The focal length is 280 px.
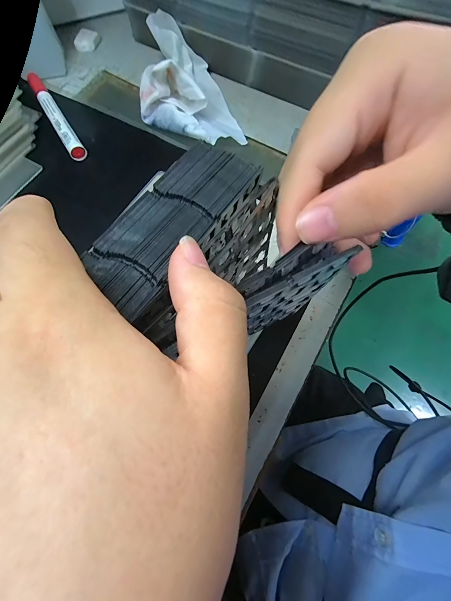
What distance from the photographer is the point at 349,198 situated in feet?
0.318

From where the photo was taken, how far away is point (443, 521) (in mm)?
183

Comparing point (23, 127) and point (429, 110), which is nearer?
point (429, 110)

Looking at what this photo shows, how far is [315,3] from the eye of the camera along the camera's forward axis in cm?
24.0

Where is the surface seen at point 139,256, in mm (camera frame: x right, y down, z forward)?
(-34, -17, 108)

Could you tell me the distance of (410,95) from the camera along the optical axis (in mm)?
94

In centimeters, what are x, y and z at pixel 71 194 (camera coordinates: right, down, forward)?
(-16.2, -11.1, 29.3)

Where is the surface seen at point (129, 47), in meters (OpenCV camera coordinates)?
(-0.125, -0.333, 0.366)

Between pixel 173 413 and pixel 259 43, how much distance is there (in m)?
0.368

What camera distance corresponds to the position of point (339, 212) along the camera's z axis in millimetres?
100

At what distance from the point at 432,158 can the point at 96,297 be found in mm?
114

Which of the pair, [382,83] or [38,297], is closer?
[38,297]

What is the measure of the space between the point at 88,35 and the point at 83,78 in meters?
0.065

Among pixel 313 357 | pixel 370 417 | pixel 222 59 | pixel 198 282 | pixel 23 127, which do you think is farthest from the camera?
pixel 370 417

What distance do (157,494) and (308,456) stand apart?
338 millimetres

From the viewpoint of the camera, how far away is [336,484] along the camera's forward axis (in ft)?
0.962

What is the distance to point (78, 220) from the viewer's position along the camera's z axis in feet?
0.922

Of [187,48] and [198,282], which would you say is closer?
[198,282]

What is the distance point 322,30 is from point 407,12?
66 mm

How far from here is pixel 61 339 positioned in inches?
2.62

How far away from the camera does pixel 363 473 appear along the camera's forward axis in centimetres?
30.0

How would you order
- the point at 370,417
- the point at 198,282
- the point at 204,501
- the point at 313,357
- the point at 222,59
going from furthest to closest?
the point at 370,417 > the point at 222,59 > the point at 313,357 > the point at 198,282 > the point at 204,501

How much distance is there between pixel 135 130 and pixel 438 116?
31.1 centimetres
